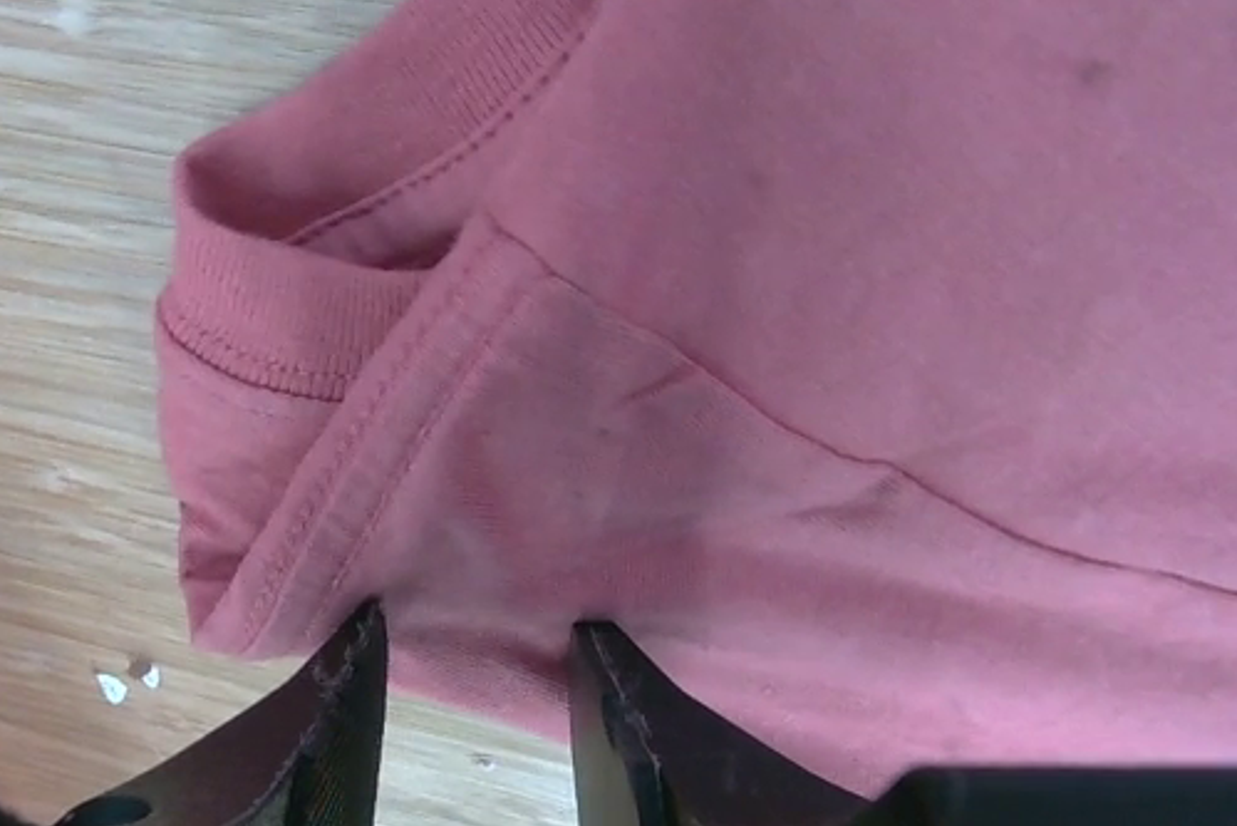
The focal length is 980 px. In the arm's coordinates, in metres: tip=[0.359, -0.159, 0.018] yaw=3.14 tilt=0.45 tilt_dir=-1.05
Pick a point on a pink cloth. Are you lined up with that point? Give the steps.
Pink cloth: at (792, 296)
Spot straight below the gripper: (486, 632)
Gap right in the picture ≈ 0.038 m
Gap up in the picture ≈ 0.054 m
Picture right, in the arm's axes = (cos(yaw), sin(yaw)) = (cos(3.14), sin(3.14)) = (-1.000, 0.002)
Picture up, in the arm's axes = (-sin(yaw), cos(yaw)) = (-0.002, -1.000)
Move = gap right · picture right + gap up · picture up = 0.038 · (-1.000, 0.002) + 0.054 · (-0.002, -1.000) = (-0.038, -0.054) m
Target = tip + move = (0.359, -0.159) + (-0.038, -0.054) = (0.321, -0.213) m
Length of the move = √((-0.038)² + (-0.054)²) = 0.066 m
Lined up (within 0.02 m)? 0.066 ≥ 0.02, so no
